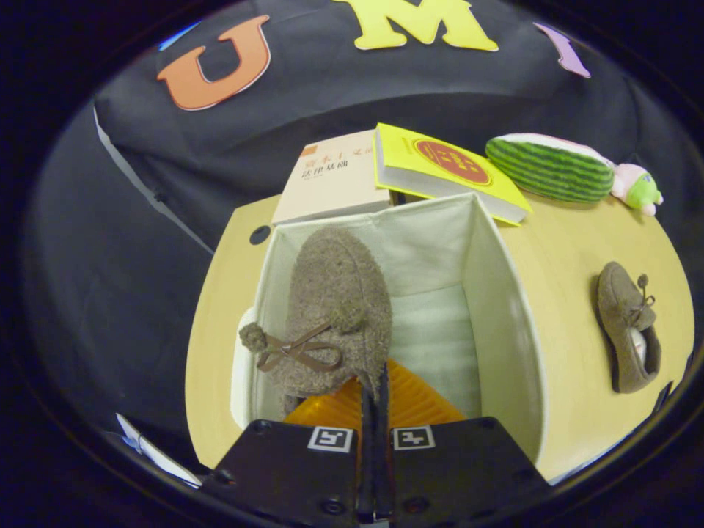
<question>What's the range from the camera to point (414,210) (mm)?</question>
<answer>193mm.</answer>
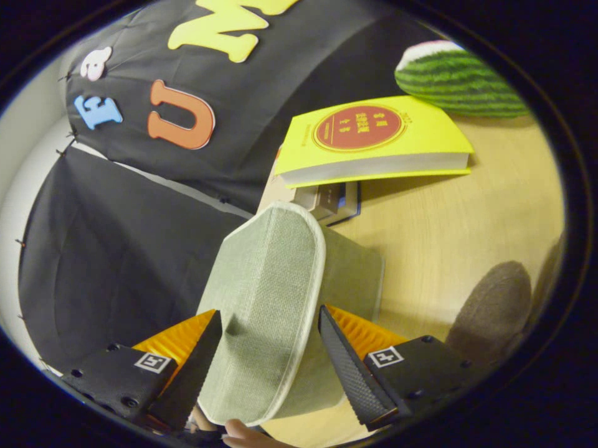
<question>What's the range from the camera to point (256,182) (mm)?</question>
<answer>768mm.</answer>
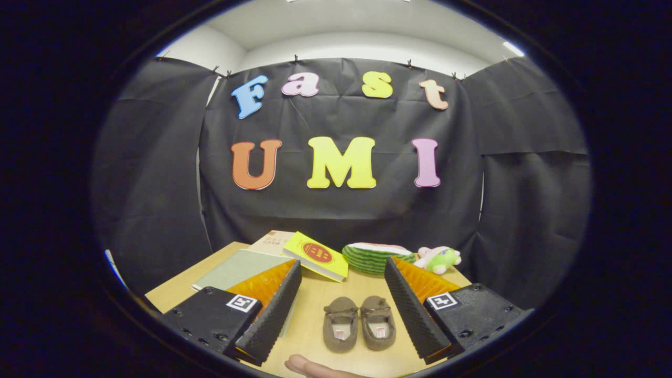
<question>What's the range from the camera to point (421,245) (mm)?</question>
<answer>834mm.</answer>
